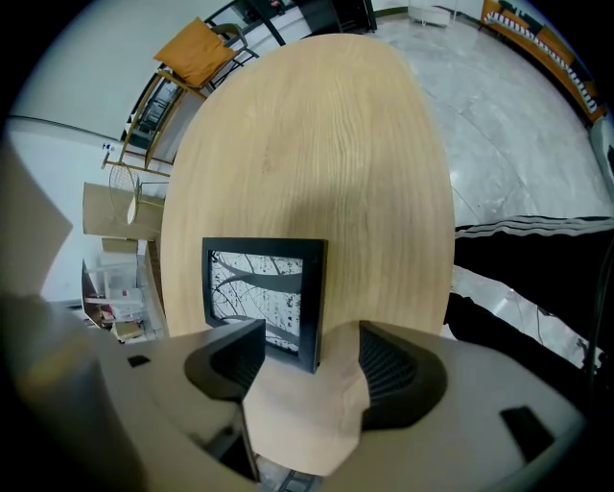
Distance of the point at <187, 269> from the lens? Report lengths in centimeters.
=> 18.9cm
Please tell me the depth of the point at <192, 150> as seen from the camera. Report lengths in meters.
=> 0.210m
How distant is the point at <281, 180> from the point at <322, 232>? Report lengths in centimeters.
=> 6.1cm
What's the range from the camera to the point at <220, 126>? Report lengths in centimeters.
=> 17.3cm
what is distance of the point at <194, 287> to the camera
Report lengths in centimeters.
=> 17.9cm
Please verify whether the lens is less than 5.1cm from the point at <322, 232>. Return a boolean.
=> False
